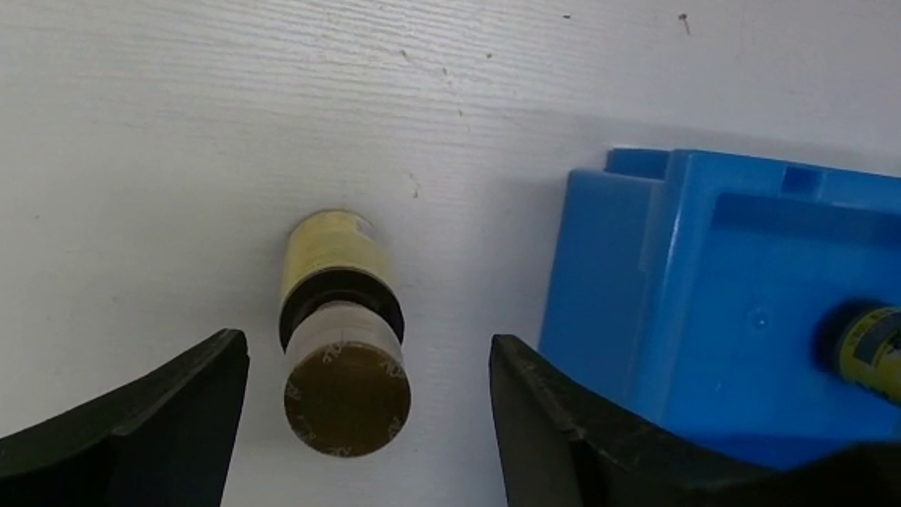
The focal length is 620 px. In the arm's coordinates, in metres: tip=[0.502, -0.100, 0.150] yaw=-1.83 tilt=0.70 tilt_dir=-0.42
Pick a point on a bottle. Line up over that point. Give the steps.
Bottle: at (346, 366)
Spot straight below the gripper: (364, 346)
Offset right in the image ~ -0.006 m
Offset up in the image ~ 0.002 m
Image right, in the arm's axes = (cos(yaw), sin(yaw)) = (cos(-1.83), sin(-1.83)) = (-0.256, -0.967)
Image up, in the arm's axes = (-sin(yaw), cos(yaw)) = (0.967, -0.256)
Move = offset right * image right + offset up * image up = -0.006 * (-0.256, -0.967) + 0.002 * (0.967, -0.256) = (0.003, 0.005) m
Goal = tip + move = (0.502, -0.100) + (0.003, 0.005) = (0.505, -0.095) m
Distance to move = sqrt(0.003**2 + 0.005**2) = 0.006 m
Lined up before moving (within 0.02 m)? 0.006 < 0.02, so yes
